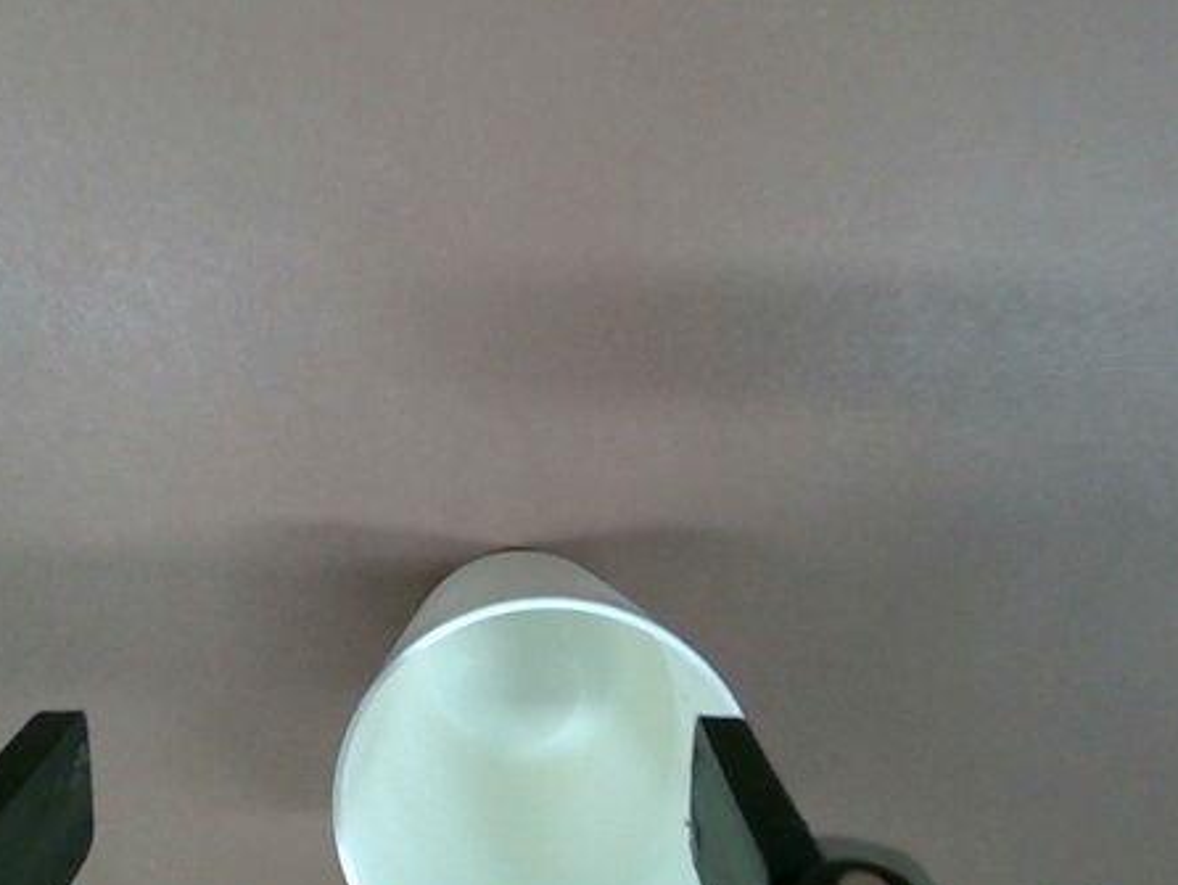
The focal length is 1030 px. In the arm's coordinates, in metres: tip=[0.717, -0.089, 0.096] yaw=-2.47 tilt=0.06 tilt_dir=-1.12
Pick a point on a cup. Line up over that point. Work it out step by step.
Cup: pixel (513, 767)
Going straight down, the gripper lands at: (410, 612)
Offset right in the image ≈ 0.025 m
Offset up in the image ≈ -0.039 m
Image right, in the arm's axes = (cos(yaw), sin(yaw)) = (cos(-2.47), sin(-2.47)) = (-0.783, -0.622)
Image up, in the arm's axes = (-sin(yaw), cos(yaw)) = (0.622, -0.783)
Move = offset right × image right + offset up × image up = 0.025 × (-0.783, -0.622) + (-0.039) × (0.622, -0.783) = (-0.044, 0.015) m
New position = tip + move = (0.717, -0.089) + (-0.044, 0.015) = (0.673, -0.074) m
Distance to move = √((-0.044)² + 0.015²) = 0.046 m
Lined up already (within 0.02 m)? 0.046 ≥ 0.02, so no
